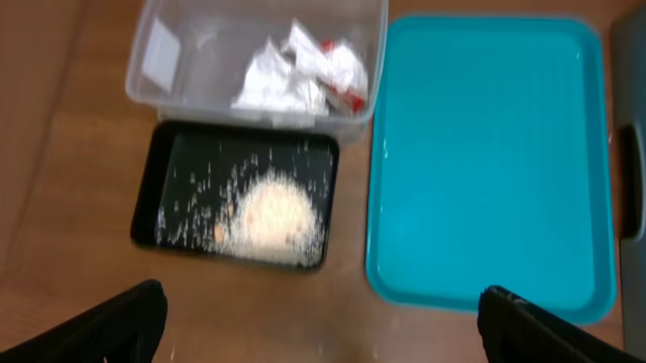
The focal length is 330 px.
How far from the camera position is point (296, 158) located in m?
0.48

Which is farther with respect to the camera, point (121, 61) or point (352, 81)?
point (121, 61)

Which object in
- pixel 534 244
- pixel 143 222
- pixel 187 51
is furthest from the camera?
pixel 187 51

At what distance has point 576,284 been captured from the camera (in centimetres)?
41.4

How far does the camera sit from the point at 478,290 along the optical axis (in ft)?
1.39

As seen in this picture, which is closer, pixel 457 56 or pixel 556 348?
pixel 556 348

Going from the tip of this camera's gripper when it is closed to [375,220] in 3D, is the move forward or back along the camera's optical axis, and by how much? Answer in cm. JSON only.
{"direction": "forward", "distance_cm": 35.4}

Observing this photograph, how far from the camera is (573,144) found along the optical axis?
445 millimetres

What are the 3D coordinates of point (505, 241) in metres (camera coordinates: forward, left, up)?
(0.431, -0.239, -0.078)

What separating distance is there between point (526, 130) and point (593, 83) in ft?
0.36

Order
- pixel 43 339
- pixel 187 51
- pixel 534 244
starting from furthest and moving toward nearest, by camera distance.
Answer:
pixel 187 51, pixel 534 244, pixel 43 339

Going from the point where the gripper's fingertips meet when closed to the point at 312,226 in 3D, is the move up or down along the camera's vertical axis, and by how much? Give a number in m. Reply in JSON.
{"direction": "down", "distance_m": 0.027}

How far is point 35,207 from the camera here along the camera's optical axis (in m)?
0.51

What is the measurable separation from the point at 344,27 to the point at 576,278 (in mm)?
466

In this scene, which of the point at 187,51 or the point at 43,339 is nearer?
the point at 43,339

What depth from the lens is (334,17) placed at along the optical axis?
47.4cm

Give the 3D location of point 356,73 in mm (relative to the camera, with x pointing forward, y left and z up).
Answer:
(467, -46, 156)

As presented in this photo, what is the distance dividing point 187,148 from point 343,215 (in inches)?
10.15

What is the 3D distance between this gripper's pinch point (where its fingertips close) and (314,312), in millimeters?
371

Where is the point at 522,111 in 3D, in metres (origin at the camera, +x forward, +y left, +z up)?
(0.460, -0.279, 0.101)

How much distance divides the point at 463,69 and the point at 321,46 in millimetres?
212

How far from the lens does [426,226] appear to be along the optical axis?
0.45 m

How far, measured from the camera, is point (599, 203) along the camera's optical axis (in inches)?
16.54

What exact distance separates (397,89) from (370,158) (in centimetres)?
11.3

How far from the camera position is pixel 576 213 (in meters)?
0.43

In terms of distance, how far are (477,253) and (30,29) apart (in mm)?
801

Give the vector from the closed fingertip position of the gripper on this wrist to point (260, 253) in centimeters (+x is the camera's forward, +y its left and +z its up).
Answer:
(36.1, 8.8, -6.5)
